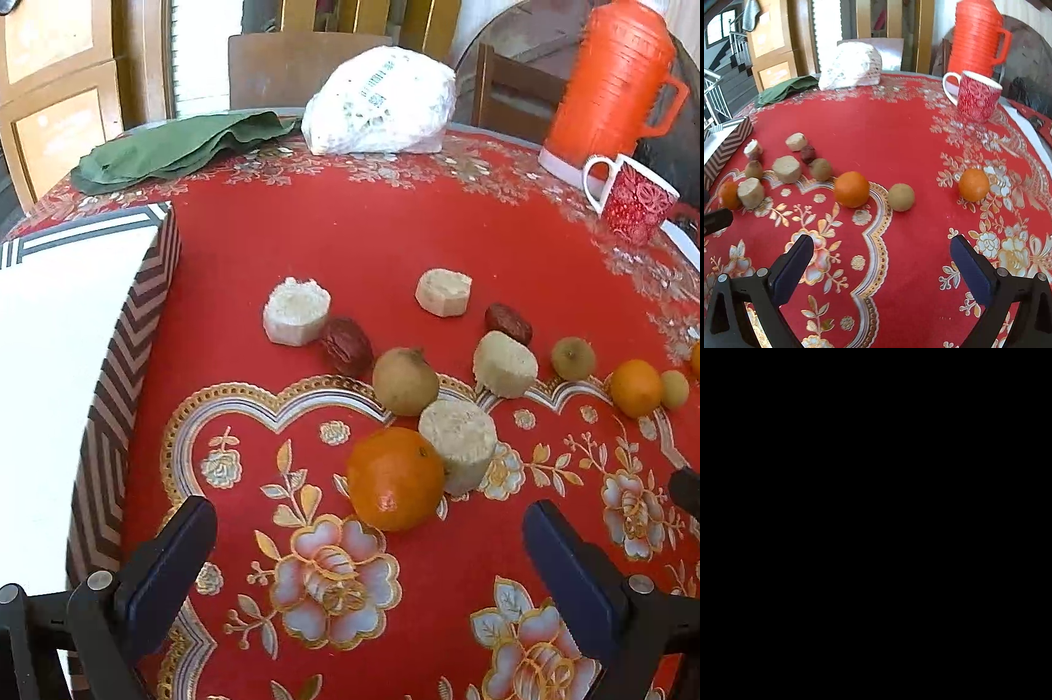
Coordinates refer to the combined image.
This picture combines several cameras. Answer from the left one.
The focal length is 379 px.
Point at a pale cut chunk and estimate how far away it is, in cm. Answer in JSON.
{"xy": [460, 443], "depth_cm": 13.8}
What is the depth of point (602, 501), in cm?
15.4
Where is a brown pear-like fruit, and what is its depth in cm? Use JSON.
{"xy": [406, 382], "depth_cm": 15.0}
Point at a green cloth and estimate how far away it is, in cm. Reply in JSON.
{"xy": [177, 148], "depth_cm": 27.3}
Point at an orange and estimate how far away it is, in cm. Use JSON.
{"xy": [395, 478], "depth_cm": 11.6}
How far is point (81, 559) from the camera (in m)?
0.08
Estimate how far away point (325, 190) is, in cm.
27.5
